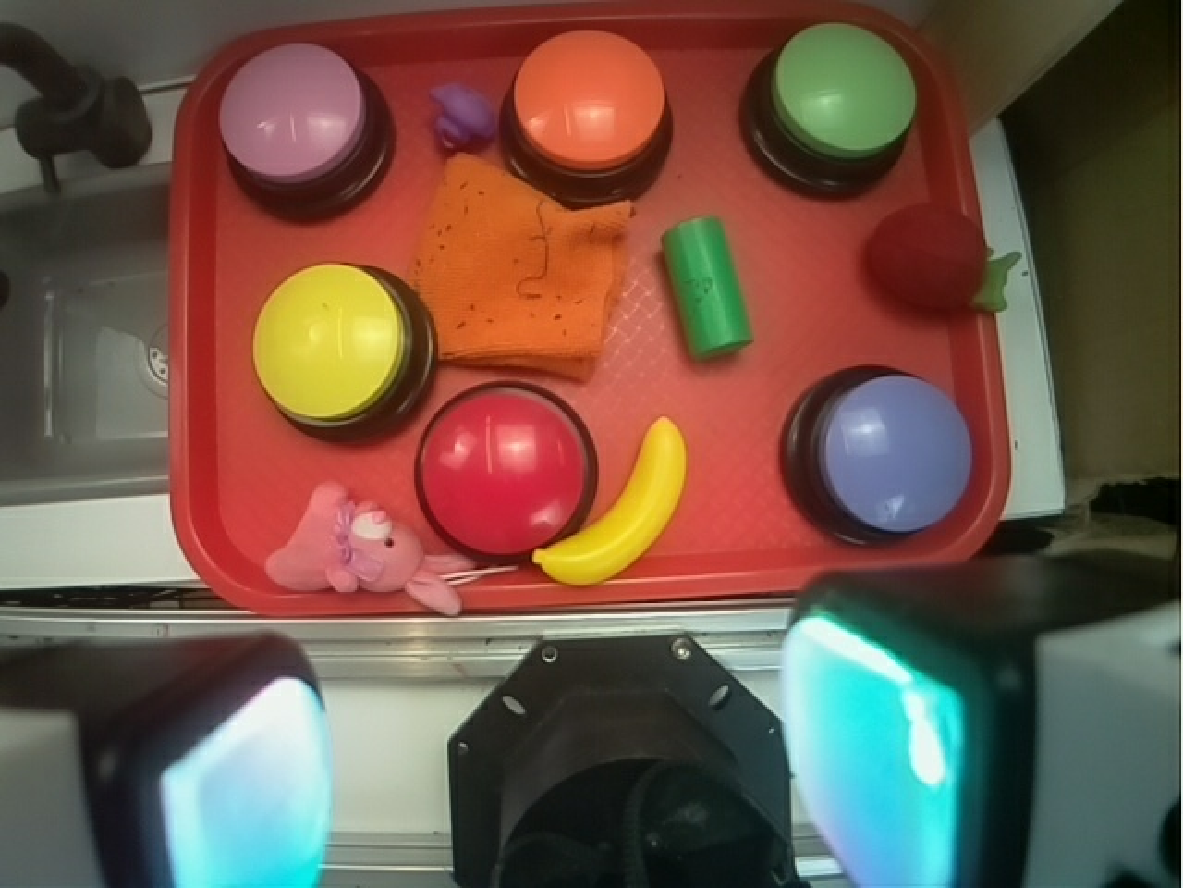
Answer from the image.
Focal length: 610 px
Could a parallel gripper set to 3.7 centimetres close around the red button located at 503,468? No
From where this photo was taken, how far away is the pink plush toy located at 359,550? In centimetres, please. 28.1 centimetres from the camera.
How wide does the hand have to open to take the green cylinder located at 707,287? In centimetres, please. Just about 3.0 centimetres.
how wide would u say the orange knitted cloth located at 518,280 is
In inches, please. That'd be about 4.0 inches.
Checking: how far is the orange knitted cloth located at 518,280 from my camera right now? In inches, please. About 11.4 inches.
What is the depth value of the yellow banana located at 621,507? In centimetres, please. 28.5 centimetres.
